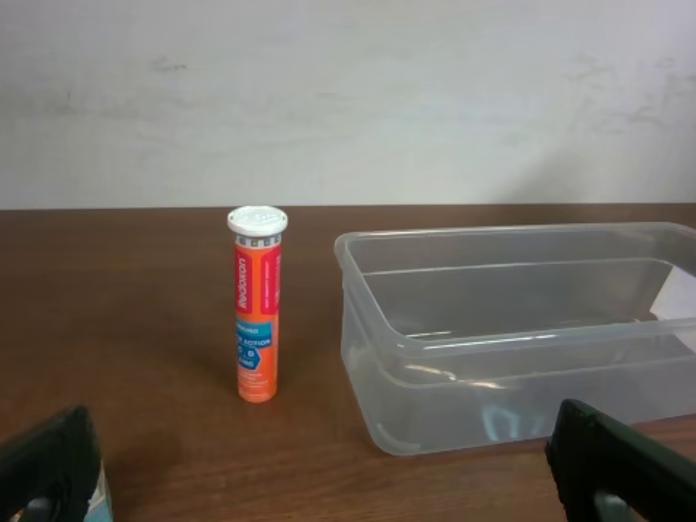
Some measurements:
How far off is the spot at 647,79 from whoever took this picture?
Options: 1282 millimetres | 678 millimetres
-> 678 millimetres
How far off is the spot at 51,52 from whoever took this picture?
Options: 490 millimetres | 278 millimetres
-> 490 millimetres
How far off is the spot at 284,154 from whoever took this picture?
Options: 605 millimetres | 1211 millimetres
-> 605 millimetres
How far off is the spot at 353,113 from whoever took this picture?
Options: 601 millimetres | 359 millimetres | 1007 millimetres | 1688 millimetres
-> 601 millimetres
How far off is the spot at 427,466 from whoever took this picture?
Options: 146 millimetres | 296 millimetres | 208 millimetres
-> 296 millimetres
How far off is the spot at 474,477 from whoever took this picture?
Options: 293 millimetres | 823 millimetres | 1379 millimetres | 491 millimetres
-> 293 millimetres
